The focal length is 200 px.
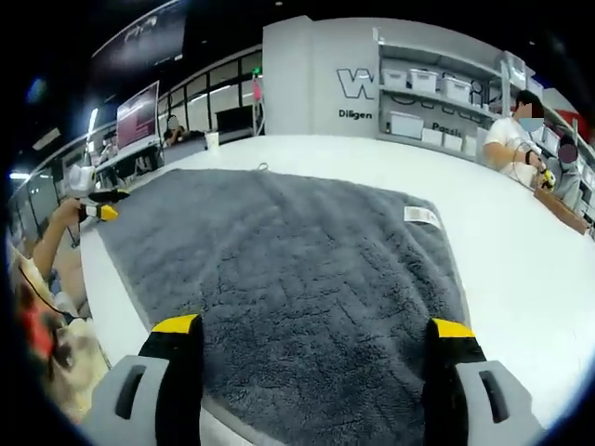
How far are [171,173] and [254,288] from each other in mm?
564

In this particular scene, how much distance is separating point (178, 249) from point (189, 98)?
5.515 metres

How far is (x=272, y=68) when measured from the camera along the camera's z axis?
2.102 m

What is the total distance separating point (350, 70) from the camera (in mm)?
1941

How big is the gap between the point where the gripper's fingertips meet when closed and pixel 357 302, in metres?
0.024

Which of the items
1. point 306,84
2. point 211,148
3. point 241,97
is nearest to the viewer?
point 211,148

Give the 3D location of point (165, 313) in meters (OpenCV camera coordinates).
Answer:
(-0.112, 0.065, 0.115)

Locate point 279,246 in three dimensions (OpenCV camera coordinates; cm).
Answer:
(-2.7, 1.5, 18.5)

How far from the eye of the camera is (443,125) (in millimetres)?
1830

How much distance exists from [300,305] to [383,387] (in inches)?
3.03

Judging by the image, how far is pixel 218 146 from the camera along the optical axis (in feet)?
2.835

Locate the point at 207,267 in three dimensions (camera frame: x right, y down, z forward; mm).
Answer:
(-91, 33, 162)

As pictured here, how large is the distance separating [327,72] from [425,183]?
8.820 ft

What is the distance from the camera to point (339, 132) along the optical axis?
97.79 inches

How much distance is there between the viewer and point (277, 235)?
0.197m

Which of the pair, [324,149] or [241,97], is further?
[241,97]

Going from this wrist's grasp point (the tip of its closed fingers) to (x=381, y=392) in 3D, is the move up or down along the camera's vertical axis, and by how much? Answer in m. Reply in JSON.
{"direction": "down", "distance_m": 0.029}

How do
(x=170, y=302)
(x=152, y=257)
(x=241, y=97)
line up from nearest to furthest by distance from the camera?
(x=170, y=302) < (x=152, y=257) < (x=241, y=97)

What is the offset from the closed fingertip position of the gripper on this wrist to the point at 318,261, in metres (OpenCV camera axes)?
(-0.002, -0.029, 0.038)

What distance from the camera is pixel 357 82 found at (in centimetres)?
201.5

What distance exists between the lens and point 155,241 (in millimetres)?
198

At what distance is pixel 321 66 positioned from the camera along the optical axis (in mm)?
2005

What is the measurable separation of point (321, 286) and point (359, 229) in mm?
84

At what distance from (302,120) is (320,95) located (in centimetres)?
46.0

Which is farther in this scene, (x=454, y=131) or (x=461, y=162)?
(x=454, y=131)

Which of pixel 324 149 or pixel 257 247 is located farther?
pixel 324 149

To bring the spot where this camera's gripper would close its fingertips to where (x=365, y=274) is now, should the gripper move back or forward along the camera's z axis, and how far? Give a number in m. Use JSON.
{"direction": "forward", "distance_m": 0.021}
